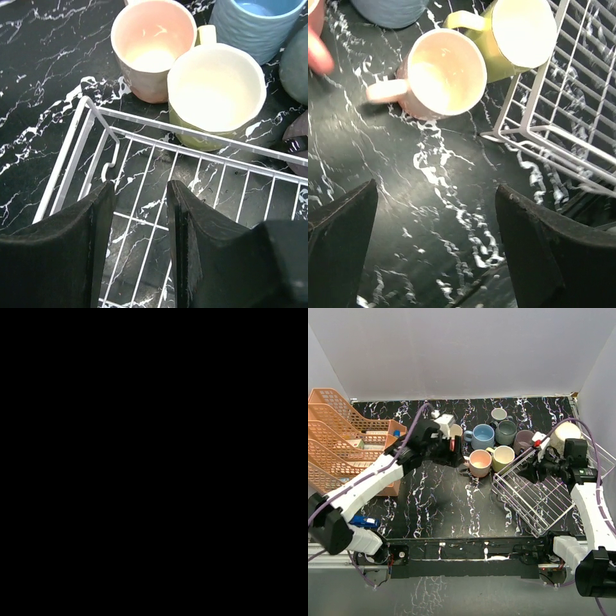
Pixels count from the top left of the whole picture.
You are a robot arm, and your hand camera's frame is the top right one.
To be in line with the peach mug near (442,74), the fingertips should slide 6 millimeters right.
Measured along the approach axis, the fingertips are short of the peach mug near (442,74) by 184 millimeters.
